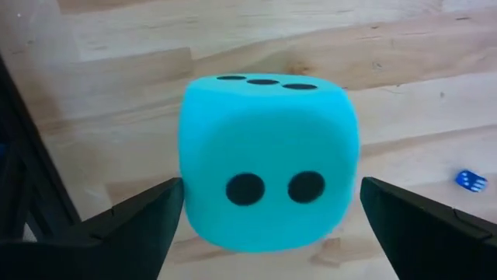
In the camera picture, the vertical way to aim at the pale die is up.
